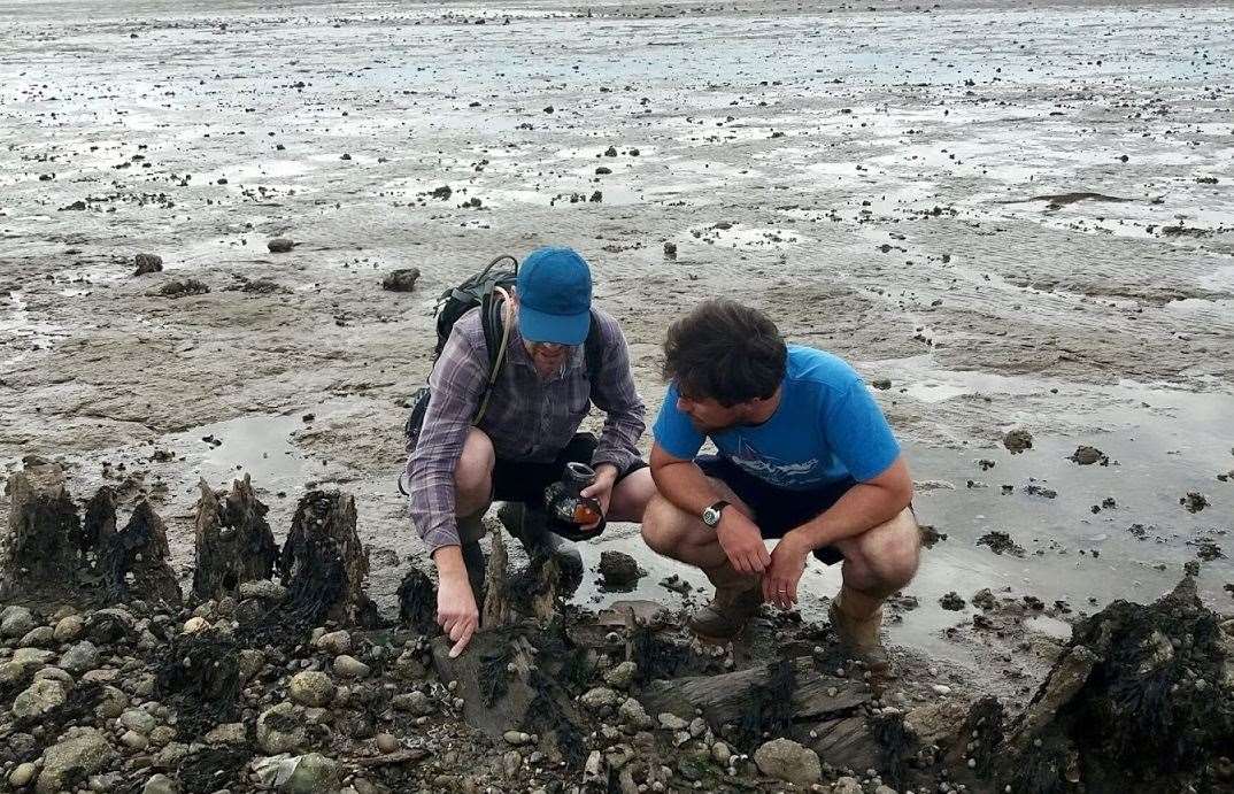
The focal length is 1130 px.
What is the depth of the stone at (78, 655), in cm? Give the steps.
Opposite edges: (68, 671), (94, 645)
True size ~ 13.6 cm
Size in the image = sqrt((94 - 68)**2 + (671 - 645)**2) = 37 px
Distance from the camera = focal length * true size / size in the image = 1130 * 13.6 / 37 = 415.4 cm
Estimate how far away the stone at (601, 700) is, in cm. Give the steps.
Opposite edges: (579, 703), (618, 695)
True size ~ 14.2 cm
Size in the image = sqrt((618 - 579)**2 + (703 - 695)**2) = 40 px
Distance from the camera = focal length * true size / size in the image = 1130 * 14.2 / 40 = 401.1 cm
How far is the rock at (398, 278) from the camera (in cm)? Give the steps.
Opposite edges: (382, 280), (418, 280)
True size ~ 28.3 cm
Size in the image = 418 - 382 = 36 px
Distance from the camera = focal length * true size / size in the image = 1130 * 28.3 / 36 = 888.3 cm
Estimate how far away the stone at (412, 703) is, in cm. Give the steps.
Opposite edges: (392, 706), (432, 699)
True size ~ 14.2 cm
Size in the image = sqrt((432 - 392)**2 + (706 - 699)**2) = 41 px
Distance from the camera = focal length * true size / size in the image = 1130 * 14.2 / 41 = 391.4 cm
